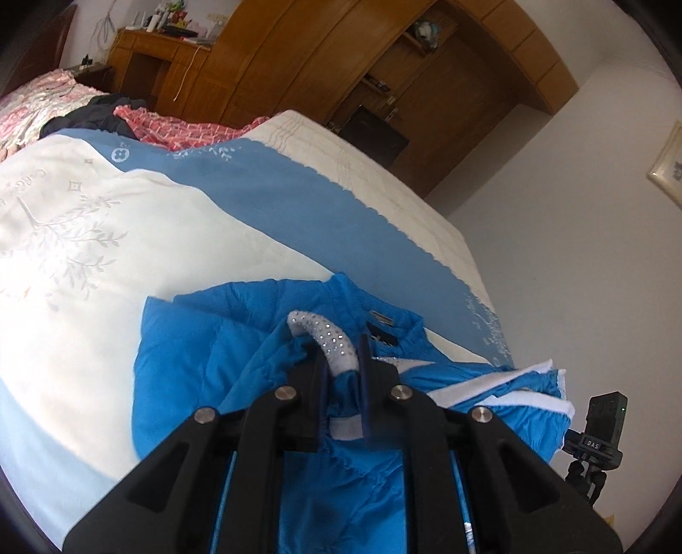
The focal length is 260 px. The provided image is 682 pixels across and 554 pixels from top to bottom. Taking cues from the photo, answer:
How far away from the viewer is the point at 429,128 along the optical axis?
2111mm

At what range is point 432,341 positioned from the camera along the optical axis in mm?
444

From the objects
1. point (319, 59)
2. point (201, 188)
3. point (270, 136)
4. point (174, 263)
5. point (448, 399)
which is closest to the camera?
point (448, 399)

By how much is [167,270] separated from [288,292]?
0.14m

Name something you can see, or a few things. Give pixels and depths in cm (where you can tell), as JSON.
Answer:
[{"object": "bright blue padded jacket", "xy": [192, 345], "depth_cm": 17.3}, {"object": "tripod", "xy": [601, 431]}]

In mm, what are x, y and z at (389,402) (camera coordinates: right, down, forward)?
(15, 38, 72)

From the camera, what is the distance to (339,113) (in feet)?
5.32

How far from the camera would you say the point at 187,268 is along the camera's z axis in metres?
0.24

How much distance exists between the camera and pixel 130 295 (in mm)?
181

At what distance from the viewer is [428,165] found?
2.39 meters

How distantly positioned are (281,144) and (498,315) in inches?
56.23

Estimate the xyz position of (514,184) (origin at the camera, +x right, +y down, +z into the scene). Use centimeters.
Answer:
(133.1, -71.9, 160.0)

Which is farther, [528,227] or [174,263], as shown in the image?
[528,227]

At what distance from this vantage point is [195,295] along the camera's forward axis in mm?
213

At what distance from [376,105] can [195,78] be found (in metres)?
1.41

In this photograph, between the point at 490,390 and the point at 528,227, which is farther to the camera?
the point at 528,227

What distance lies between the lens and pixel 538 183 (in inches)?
54.31

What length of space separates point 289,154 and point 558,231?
154.8 centimetres
